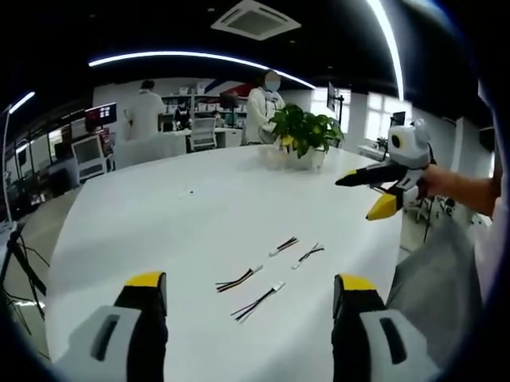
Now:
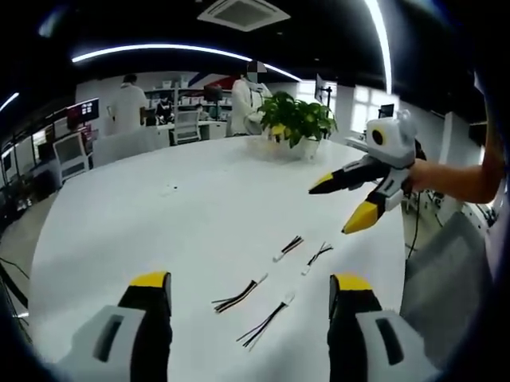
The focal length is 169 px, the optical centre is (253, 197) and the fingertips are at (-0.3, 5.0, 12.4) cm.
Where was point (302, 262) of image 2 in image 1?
[294, 258]
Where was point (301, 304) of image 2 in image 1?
[290, 291]
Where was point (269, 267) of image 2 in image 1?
[265, 260]
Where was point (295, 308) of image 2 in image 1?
[284, 293]
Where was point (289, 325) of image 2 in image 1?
[278, 306]
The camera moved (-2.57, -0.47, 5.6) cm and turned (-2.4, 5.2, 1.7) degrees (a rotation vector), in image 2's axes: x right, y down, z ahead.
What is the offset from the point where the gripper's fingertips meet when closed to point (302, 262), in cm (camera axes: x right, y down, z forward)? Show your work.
In image 1: (294, 258)
Lens distortion: small
With the camera's turn undone = (294, 258) rotated by (2.4, -5.2, -1.7) degrees = (279, 248)
Parallax in x = 279 - 302 = -23 px
Pixels from centre = 279 - 253 = 26 px
Depth = (focal length * move right - pixels from centre * move ahead) / parallax = (169 * (-2.57) - 26 * 5.6) / (-23) = (-434.33 - 145.6) / (-23) = -579.93 / (-23) = 25.2 cm
Right of the camera ~ 7.9 cm
Down from the camera ~ 10.5 cm
From the fingertips = (right, down, depth) - fingertips = (7.9, 10.5, 25.2) - (-0.3, 5.0, 12.4) = (8.2, 5.5, 12.8) cm
Between the fingers? no
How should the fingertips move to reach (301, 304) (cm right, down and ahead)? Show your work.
In image 1: (290, 291)
Lens distortion: too large to triangulate
Depth by eye ~ 18.3 cm
Right of the camera ~ 6.3 cm
Down from the camera ~ 14.0 cm
From the fingertips = (right, down, depth) - fingertips = (6.3, 14.0, 18.3) - (-0.3, 5.0, 12.4) = (6.6, 9.0, 5.9) cm
Between the fingers? no
